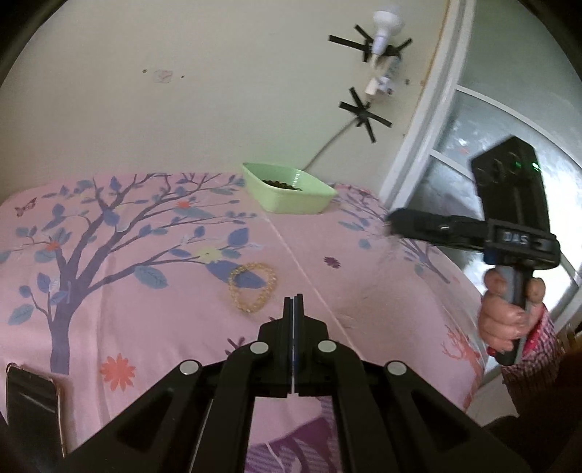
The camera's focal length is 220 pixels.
Identify whichever of pixel (300, 258) and pixel (202, 389) lies farther from the camera. Pixel (300, 258)
Identify whichever of pixel (236, 194) and pixel (378, 172) lies farther from the camera. Pixel (378, 172)
Identify whichever of pixel (246, 365) and pixel (303, 194) lies farther from the camera. Pixel (303, 194)
What distance separates pixel (202, 73) from the camera? 30.2 centimetres
Distance between pixel (202, 389) and pixel (300, 258) please 25.9 centimetres
Straight-line distance, pixel (202, 73) to pixel (246, 365)? 46.4 centimetres
